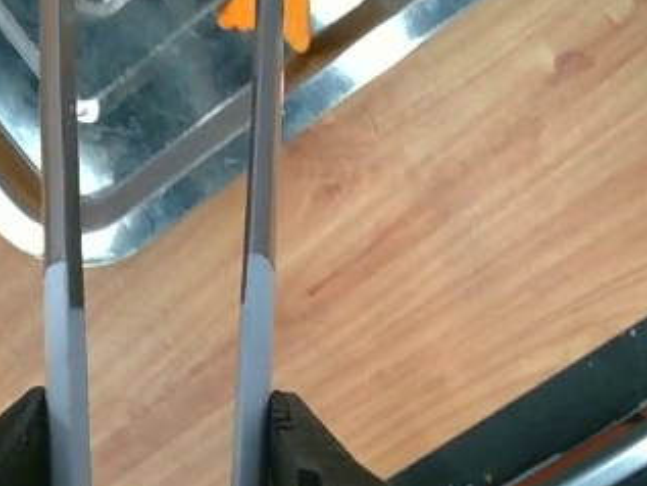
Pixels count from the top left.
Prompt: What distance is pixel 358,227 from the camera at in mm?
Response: 295

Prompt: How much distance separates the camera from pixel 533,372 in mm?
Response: 309

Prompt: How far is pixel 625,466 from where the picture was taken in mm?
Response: 323

